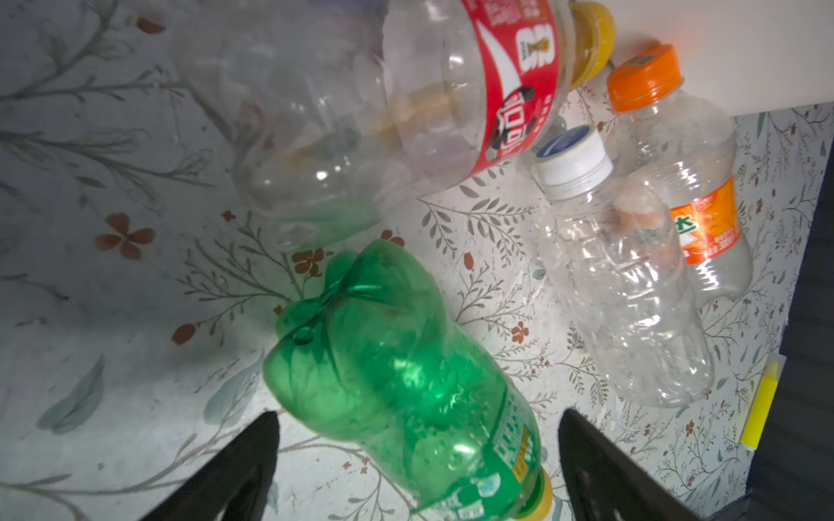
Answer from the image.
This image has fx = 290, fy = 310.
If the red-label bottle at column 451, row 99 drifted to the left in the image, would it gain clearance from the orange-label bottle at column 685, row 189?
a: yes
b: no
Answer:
a
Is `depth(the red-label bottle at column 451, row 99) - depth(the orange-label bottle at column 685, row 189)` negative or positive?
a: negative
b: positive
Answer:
a
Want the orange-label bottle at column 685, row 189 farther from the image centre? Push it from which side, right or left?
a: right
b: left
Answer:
b
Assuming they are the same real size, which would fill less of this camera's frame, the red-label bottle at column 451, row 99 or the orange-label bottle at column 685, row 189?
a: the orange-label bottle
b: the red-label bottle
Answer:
a
